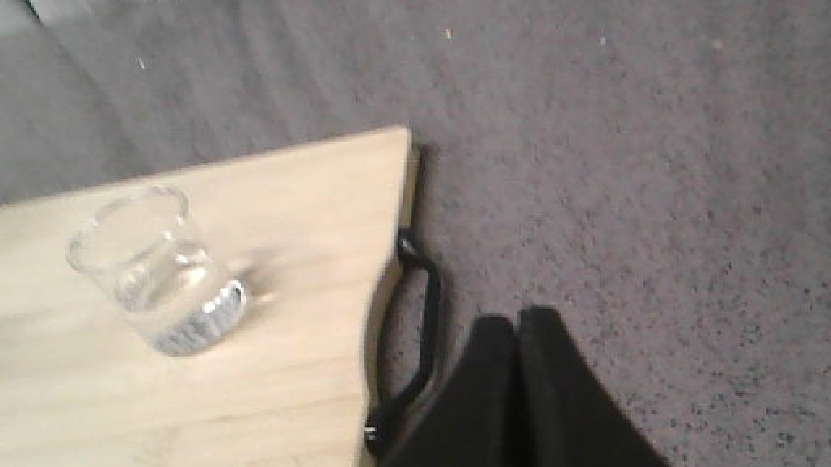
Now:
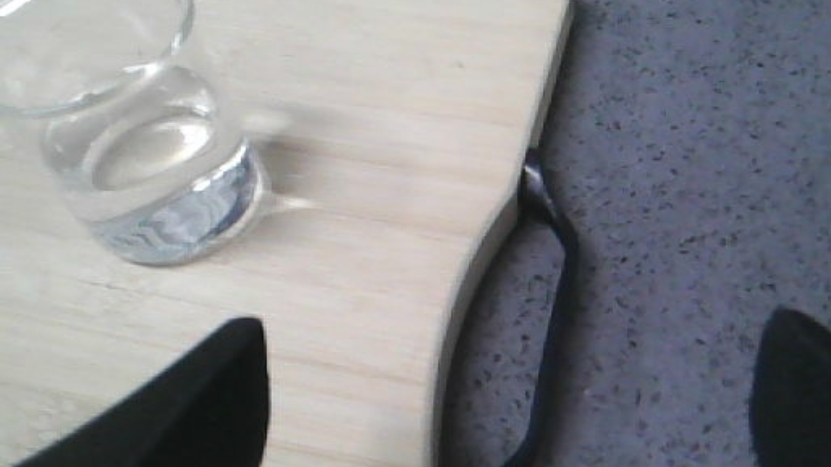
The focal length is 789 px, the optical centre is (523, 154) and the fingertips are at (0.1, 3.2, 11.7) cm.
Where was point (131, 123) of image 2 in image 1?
[163, 276]
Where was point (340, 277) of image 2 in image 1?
[299, 324]
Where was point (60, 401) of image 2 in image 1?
[157, 431]
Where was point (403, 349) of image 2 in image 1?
[342, 345]
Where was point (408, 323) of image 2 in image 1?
[342, 333]
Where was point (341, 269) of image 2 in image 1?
[299, 320]
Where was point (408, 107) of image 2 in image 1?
[322, 229]
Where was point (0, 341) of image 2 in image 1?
[114, 417]
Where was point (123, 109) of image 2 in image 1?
[157, 267]
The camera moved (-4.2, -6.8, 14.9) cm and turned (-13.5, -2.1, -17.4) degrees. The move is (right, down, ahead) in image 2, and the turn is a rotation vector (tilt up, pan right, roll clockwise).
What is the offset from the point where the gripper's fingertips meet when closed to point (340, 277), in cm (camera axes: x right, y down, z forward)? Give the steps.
Match in image 1: (299, 324)
Lens distortion: small
Corrected for the turn = (299, 324) rotated by (13.5, 2.1, 17.4) degrees = (320, 69)
Shift in y = 69 − 277 = -208 px
Pixels from centre = 69 − 154 = -85 px
Depth = (focal length × move down − pixels from centre × move ahead) ÷ shift = (789 × (-6.8) − (-85) × 14.9) ÷ (-208) = (-5365.2 − (-1266.5)) ÷ (-208) = -4098.7 ÷ (-208) = 19.7 cm
Right of the camera = (x − centre x) × depth ÷ focal length = (340 − 523) × 19.7 ÷ 789 = -4.6 cm
Down from the camera = (y − centre y) × depth ÷ focal length = (277 − 154) × 19.7 ÷ 789 = 3.1 cm
Offset = (right, down, depth) − fingertips = (-4.6, 3.1, 19.7) − (0.1, 3.2, 11.7) = (-4.7, -0.1, 8.0) cm
Between the fingers? no
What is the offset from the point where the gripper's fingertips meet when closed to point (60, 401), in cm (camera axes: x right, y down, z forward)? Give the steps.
Match in image 1: (157, 431)
Lens distortion: small
Corrected for the turn = (157, 431) rotated by (13.5, 2.1, 17.4) degrees = (169, 125)
Shift in y = 125 − 401 = -276 px
Pixels from centre = 125 − 154 = -29 px
Depth = (focal length × move down − pixels from centre × move ahead) ÷ shift = (789 × (-6.8) − (-29) × 14.9) ÷ (-276) = (-5365.2 − (-432.1)) ÷ (-276) = -4933.1 ÷ (-276) = 17.9 cm
Right of the camera = (x − centre x) × depth ÷ focal length = (60 − 523) × 17.9 ÷ 789 = -10.5 cm
Down from the camera = (y − centre y) × depth ÷ focal length = (401 − 154) × 17.9 ÷ 789 = 5.6 cm
Offset = (right, down, depth) − fingertips = (-10.5, 5.6, 17.9) − (0.1, 3.2, 11.7) = (-10.6, 2.4, 6.2) cm
Between the fingers? no
